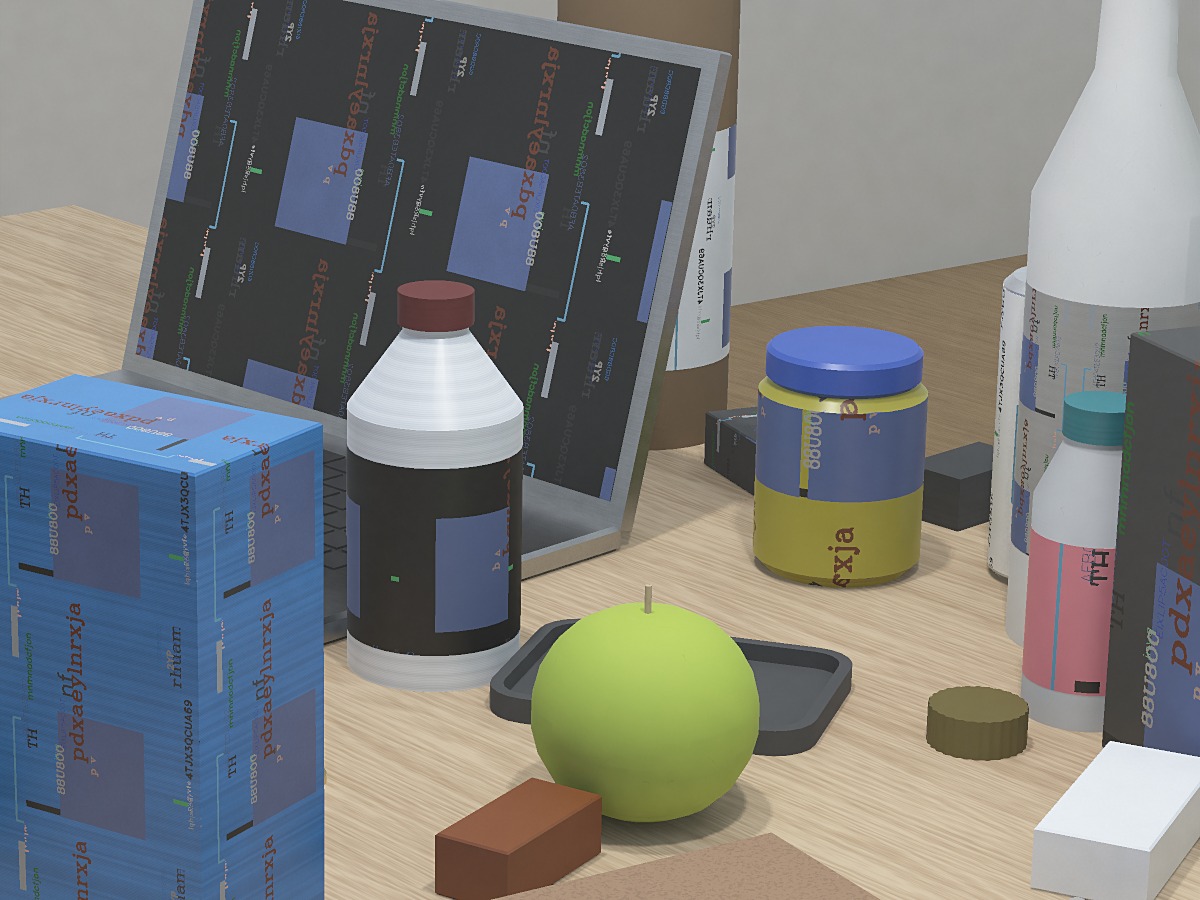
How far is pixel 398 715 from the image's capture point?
4.225 ft

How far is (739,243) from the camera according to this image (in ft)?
14.546

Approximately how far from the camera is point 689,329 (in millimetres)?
1615

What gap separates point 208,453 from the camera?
101.5cm

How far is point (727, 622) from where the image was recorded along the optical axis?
139.6 centimetres

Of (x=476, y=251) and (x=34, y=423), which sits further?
(x=476, y=251)

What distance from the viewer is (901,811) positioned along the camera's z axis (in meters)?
1.209

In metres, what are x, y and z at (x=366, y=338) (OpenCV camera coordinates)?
(-0.111, -0.053, 1.588)

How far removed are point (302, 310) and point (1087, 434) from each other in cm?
48.7

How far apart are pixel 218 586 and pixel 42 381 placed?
73.0 centimetres

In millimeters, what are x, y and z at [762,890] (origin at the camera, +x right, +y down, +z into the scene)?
(52, 142, 1079)

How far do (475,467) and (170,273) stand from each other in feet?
1.437

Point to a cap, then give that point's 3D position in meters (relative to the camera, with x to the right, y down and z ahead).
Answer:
(977, 723), at (0.141, 0.102, 1.252)

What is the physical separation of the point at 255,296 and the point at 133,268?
328 millimetres

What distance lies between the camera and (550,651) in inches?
46.82

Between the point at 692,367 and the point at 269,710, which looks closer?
the point at 269,710

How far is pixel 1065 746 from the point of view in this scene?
1.272 meters

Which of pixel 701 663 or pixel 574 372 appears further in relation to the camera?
pixel 574 372
